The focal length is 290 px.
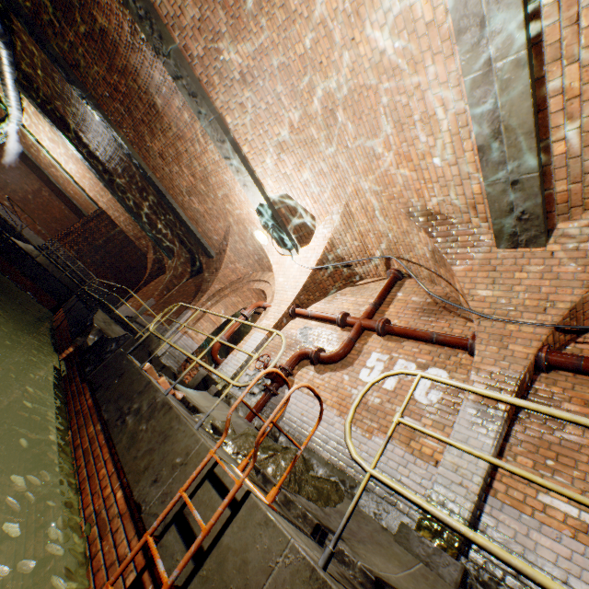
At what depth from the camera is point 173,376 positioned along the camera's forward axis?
20.2 feet

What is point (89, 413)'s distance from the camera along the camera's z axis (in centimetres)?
430

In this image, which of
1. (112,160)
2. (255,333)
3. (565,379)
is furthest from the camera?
(112,160)

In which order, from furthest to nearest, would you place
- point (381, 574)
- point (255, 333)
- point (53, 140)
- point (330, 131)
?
1. point (53, 140)
2. point (255, 333)
3. point (330, 131)
4. point (381, 574)

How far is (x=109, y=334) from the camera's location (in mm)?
8453

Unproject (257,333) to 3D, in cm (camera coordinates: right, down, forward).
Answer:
(-95, 100, 754)

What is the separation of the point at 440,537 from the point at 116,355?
17.8 feet

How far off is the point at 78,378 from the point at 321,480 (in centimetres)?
492

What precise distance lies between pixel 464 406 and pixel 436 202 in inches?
120

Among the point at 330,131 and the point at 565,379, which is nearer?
the point at 565,379

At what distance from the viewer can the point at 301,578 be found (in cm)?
152

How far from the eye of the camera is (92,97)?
28.5ft

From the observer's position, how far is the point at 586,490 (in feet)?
9.34

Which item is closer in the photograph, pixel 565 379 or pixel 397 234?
pixel 565 379

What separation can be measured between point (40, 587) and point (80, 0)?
10358 mm

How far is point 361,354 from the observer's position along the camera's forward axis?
5.55 metres

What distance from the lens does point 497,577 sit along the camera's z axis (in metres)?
2.72

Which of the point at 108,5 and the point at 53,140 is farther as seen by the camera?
the point at 53,140

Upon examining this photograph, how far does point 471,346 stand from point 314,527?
3275mm

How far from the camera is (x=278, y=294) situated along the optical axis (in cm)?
809

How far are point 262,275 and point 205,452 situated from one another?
8.12 metres

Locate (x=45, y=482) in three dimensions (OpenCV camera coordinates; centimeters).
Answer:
(-298, 225, 352)

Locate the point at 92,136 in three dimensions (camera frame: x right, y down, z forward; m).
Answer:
(-7.94, -6.21, 11.58)
